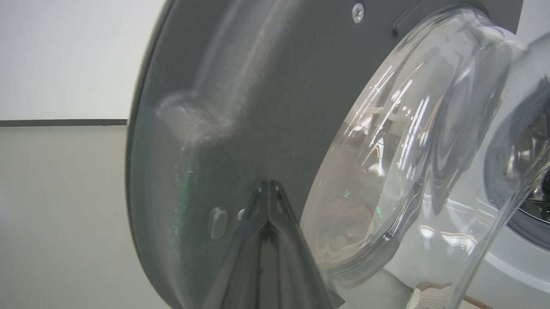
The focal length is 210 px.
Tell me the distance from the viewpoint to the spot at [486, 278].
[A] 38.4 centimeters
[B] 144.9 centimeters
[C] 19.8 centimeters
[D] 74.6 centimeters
[A] 38.4 centimeters
